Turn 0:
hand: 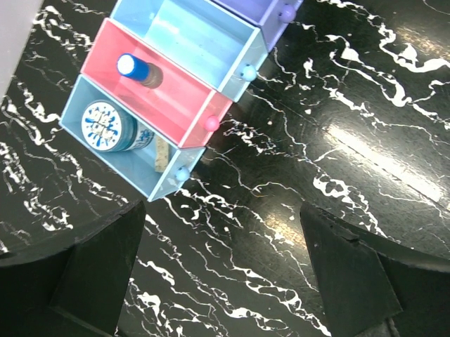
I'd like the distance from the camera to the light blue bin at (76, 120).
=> 36.6 centimeters
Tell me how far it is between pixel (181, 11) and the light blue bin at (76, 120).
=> 20.5 centimeters
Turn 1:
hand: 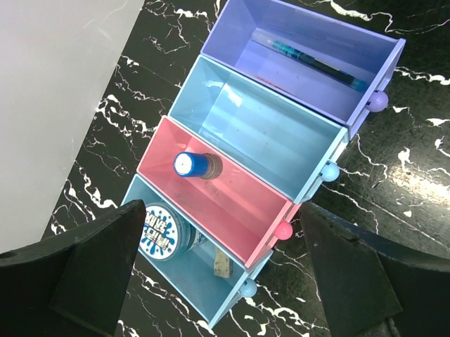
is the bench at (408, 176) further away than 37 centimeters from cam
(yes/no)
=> no
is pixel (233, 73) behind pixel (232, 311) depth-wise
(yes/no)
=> no
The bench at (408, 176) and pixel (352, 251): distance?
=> 21.9 centimeters
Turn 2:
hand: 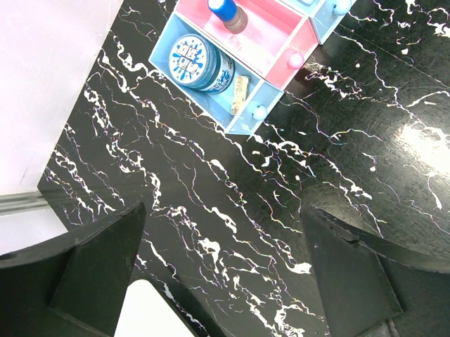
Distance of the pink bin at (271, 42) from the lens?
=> 37.1 centimeters
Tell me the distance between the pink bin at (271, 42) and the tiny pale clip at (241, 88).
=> 7.3 centimeters
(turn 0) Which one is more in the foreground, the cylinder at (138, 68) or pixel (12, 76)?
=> the cylinder at (138, 68)
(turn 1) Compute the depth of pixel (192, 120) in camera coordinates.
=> 33.4 centimeters
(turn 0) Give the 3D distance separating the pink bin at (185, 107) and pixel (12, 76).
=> 32.5 centimeters
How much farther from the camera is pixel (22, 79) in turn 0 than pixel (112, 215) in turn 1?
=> 34.0 centimeters
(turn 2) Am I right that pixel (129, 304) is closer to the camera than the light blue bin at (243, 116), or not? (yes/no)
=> no
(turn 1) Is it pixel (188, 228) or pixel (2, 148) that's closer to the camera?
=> pixel (188, 228)
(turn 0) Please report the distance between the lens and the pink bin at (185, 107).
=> 37.7 centimeters
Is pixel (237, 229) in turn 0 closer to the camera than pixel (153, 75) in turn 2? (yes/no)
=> yes
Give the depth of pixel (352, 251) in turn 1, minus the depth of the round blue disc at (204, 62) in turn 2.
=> -24.5 centimeters
